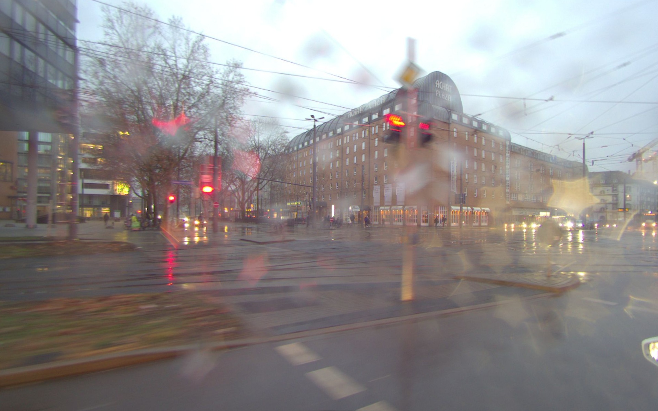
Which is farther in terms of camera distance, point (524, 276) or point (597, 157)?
point (597, 157)

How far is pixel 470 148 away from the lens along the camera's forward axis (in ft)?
231

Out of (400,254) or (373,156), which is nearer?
(400,254)

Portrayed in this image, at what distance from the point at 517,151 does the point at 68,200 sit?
93.0 feet

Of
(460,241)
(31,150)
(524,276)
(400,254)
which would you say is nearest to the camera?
(400,254)

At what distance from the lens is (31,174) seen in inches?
1381

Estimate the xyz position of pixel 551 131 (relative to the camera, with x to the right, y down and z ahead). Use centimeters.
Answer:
(1540, -519, 2363)

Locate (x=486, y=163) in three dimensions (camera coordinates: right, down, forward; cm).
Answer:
(3464, -960, 7519)

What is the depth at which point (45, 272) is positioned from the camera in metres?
8.60

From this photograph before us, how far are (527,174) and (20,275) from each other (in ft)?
90.8

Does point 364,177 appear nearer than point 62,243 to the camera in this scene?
No

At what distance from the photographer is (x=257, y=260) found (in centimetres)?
1160

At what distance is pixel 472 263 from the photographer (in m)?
11.4

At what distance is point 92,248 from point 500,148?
3271 inches

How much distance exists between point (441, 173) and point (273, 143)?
105ft

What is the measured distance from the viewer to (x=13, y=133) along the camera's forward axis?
2267 inches

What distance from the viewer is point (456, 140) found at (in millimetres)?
67270

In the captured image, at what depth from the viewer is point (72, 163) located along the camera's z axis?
1708 cm

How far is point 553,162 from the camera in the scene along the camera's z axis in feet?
78.2

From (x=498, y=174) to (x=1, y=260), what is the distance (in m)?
84.5

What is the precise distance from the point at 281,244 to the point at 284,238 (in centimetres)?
321

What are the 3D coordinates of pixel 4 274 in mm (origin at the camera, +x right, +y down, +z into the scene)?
(-8040, 1566, 8298)

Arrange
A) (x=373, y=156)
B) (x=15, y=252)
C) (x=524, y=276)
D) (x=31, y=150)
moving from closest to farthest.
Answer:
(x=524, y=276)
(x=15, y=252)
(x=31, y=150)
(x=373, y=156)
